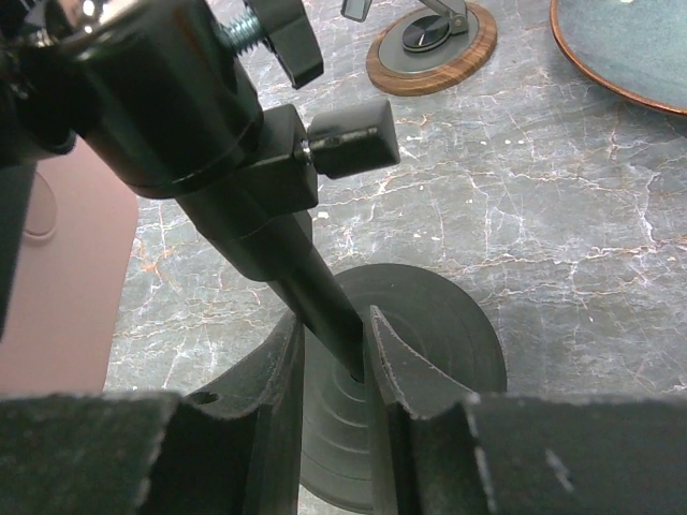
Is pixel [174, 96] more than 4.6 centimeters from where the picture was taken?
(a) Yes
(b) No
a

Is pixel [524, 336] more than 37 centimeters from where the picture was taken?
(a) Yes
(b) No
b

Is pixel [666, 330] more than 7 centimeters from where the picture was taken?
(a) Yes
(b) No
a

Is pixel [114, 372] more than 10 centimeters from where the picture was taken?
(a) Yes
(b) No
a

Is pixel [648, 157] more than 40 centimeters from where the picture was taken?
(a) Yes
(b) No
b

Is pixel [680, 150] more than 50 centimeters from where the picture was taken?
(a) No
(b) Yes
a

